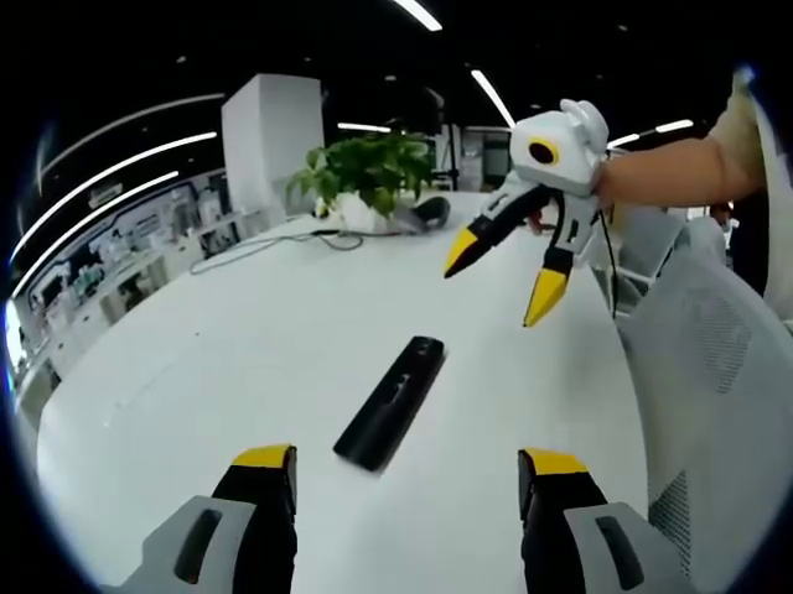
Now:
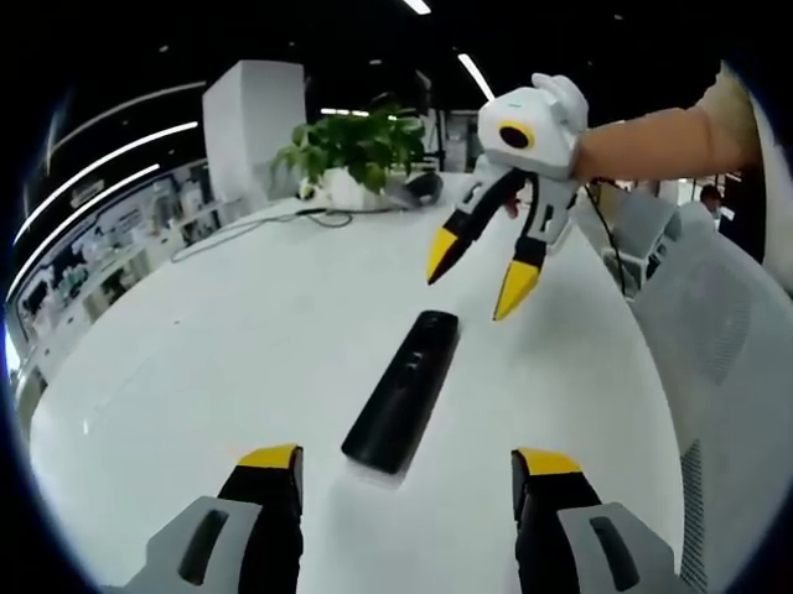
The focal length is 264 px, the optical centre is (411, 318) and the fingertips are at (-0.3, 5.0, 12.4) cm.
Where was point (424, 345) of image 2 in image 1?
[411, 368]
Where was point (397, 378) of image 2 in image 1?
[384, 394]
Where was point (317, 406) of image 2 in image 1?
[318, 414]
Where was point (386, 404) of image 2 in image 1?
[374, 414]
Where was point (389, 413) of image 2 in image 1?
[376, 422]
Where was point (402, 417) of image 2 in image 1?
[385, 427]
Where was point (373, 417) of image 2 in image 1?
[363, 424]
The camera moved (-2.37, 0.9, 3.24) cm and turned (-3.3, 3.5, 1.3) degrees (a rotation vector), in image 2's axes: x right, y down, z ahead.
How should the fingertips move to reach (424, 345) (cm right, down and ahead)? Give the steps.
Same point in image 1: (411, 368)
Lens distortion: small
Without the rotation = (411, 368) rotated by (3.3, -3.5, -1.3) degrees = (396, 353)
Shift in x = 396 − 424 = -28 px
Pixels from centre = 396 − 411 = -15 px
Depth = (focal length × move right − pixels from centre × move ahead) ÷ shift = (264 × (-2.37) − (-15) × 3.24) ÷ (-28) = (-625.68 − (-48.6)) ÷ (-28) = -577.08 ÷ (-28) = 20.6 cm
Right of the camera = (x − centre x) × depth ÷ focal length = (424 − 411) × 20.6 ÷ 264 = 1.0 cm
Down from the camera = (y − centre y) × depth ÷ focal length = (345 − 318) × 20.6 ÷ 264 = 2.1 cm
From the fingertips = (right, down, depth) − fingertips = (1.0, 2.1, 20.6) − (-0.3, 5.0, 12.4) = (1.3, -2.9, 8.2) cm
Between the fingers? no
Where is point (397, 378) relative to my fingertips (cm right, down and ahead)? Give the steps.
Same point in image 1: (384, 394)
Lens distortion: small
Without the rotation = (384, 394) rotated by (3.3, -3.5, -1.3) degrees = (370, 379)
Shift in x = 370 − 397 = -27 px
Pixels from centre = 370 − 411 = -41 px
Depth = (focal length × move right − pixels from centre × move ahead) ÷ shift = (264 × (-2.37) − (-41) × 3.24) ÷ (-27) = (-625.68 − (-132.84)) ÷ (-27) = -492.84 ÷ (-27) = 18.3 cm
Right of the camera = (x − centre x) × depth ÷ focal length = (397 − 411) × 18.3 ÷ 264 = -1.0 cm
Down from the camera = (y − centre y) × depth ÷ focal length = (378 − 318) × 18.3 ÷ 264 = 4.2 cm
From the fingertips = (right, down, depth) − fingertips = (-1.0, 4.2, 18.3) − (-0.3, 5.0, 12.4) = (-0.7, -0.8, 5.9) cm
Between the fingers? no
